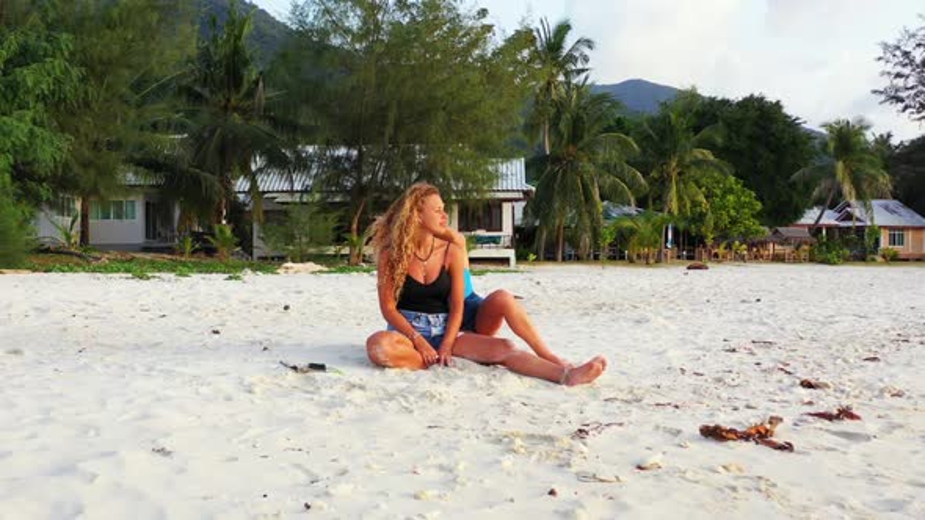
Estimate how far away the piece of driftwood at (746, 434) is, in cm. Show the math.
Endpoints: (698, 428), (793, 444)
Physical span ≈ 40.2 cm
Span in the image = √((793 - 698)² + (444 - 428)²) = 96 px
Focal length ≈ 750 px
Distance = focal length × physical span / span in the image = 750 × 40.2 / 96 = 314.1 cm
